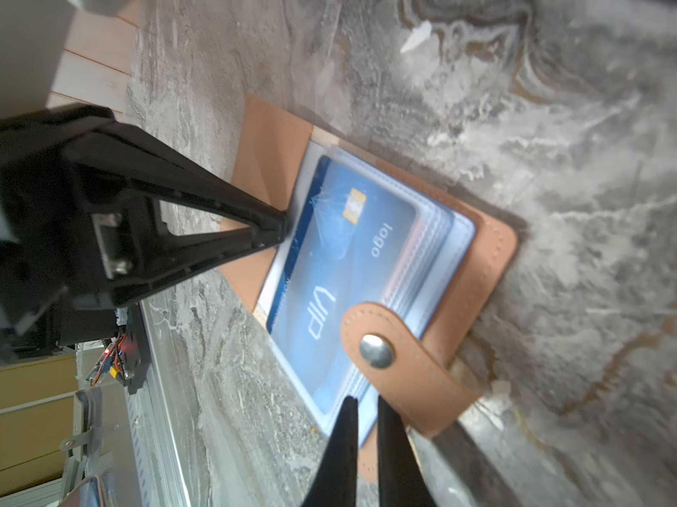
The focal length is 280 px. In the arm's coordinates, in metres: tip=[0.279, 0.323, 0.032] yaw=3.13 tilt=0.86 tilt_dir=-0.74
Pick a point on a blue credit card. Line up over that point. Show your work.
Blue credit card: pixel (343, 263)
Where the gripper would land: (392, 393)
Offset right in the picture ≈ -0.016 m
Offset up in the picture ≈ 0.047 m
Picture right, in the arm's axes = (cos(yaw), sin(yaw)) = (cos(3.13), sin(3.13)) = (-1.000, 0.012)
Picture up, in the arm's axes = (-sin(yaw), cos(yaw)) = (-0.012, -1.000)
Move = offset right * picture right + offset up * picture up = -0.016 * (-1.000, 0.012) + 0.047 * (-0.012, -1.000) = (0.015, -0.047) m
New position = tip + move = (0.279, 0.323) + (0.015, -0.047) = (0.294, 0.276) m
Distance to move = sqrt(0.015^2 + (-0.047)^2) = 0.049 m
Lined up to begin with (within 0.02 m)? 0.049 >= 0.02, so no
